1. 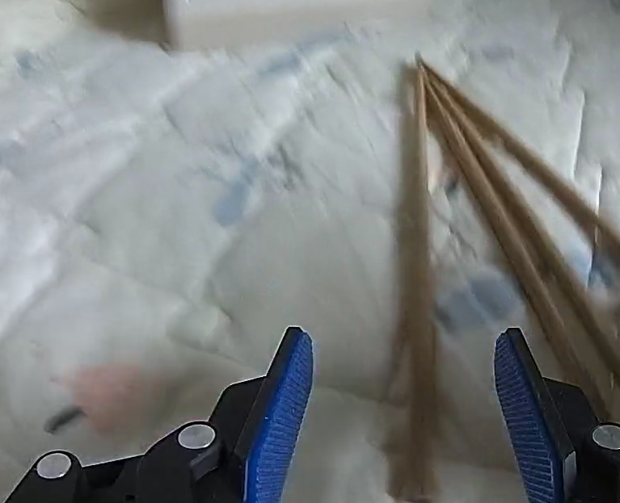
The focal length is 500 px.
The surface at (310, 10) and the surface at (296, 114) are 100 mm apart.
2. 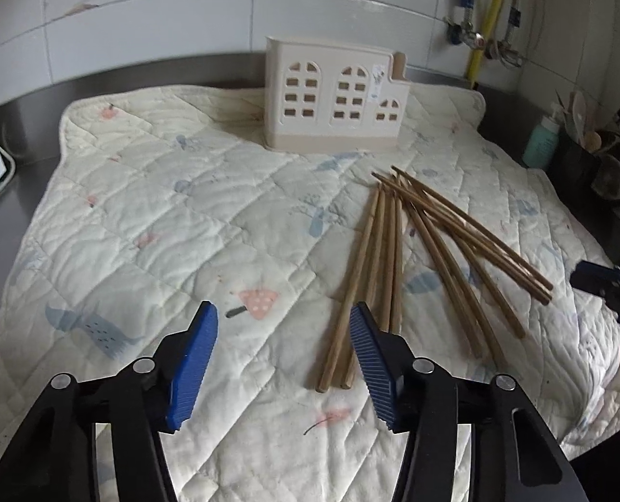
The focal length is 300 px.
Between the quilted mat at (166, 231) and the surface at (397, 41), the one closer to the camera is the quilted mat at (166, 231).
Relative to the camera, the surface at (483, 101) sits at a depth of 503 mm.
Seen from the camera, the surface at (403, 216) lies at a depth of 293 mm.
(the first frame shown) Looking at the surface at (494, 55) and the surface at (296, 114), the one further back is the surface at (494, 55).
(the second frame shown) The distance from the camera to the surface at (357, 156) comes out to 373 mm.
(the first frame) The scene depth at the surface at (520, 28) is 327 mm.
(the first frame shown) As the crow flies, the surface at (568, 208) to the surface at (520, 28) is 203 mm.
